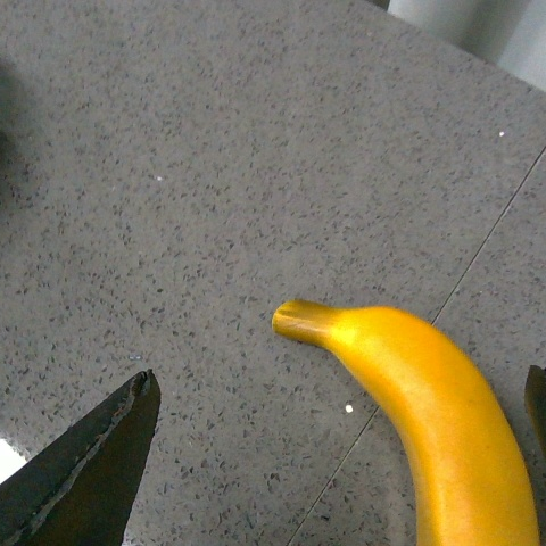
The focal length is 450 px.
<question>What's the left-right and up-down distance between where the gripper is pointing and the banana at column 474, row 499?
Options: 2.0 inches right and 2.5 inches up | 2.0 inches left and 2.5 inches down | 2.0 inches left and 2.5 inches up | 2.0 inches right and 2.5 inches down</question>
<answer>2.0 inches right and 2.5 inches down</answer>
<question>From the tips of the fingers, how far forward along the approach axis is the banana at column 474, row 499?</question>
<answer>0.5 inches</answer>
